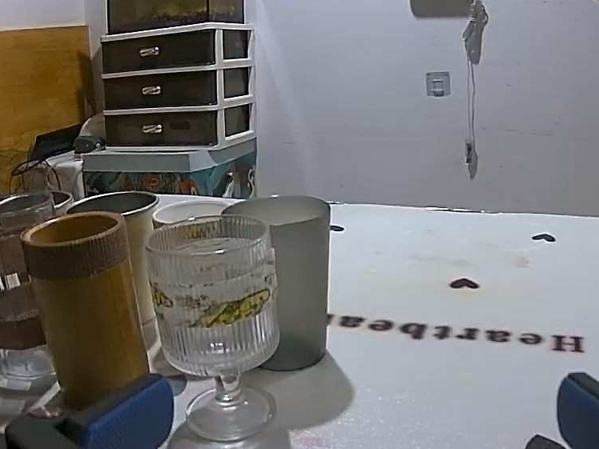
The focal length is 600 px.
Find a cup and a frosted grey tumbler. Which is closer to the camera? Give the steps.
Cup: at (78, 254), depth ≈ 32.7 cm
Frosted grey tumbler: at (297, 222), depth ≈ 38.4 cm
Comparison: 32.7 < 38.4
Closer to the camera: cup
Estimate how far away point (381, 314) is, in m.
0.51
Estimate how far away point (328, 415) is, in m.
0.37
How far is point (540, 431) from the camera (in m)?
0.34
